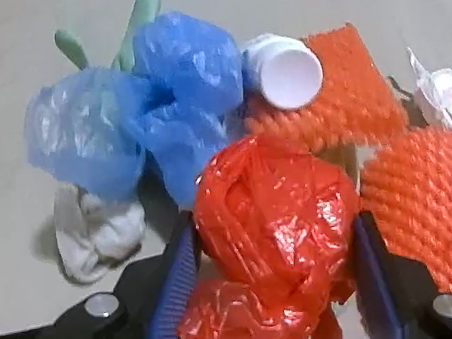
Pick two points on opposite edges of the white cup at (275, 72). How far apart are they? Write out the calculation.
Physical span: about 3.3 cm
Endpoints: (243, 72), (322, 72)
Span in the image = 322 - 243 = 79 px
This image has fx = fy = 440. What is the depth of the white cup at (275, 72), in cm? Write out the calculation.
Distance from the camera = focal length * physical span / span in the image = 440 * 3.3 / 79 = 18.4 cm
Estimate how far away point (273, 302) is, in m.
0.097
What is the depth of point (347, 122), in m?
0.174
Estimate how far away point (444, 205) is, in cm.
19.2
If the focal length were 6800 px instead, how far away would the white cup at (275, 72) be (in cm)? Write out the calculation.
Distance from the camera = focal length * physical span / span in the image = 6800 * 3.3 / 79 = 284.1 cm
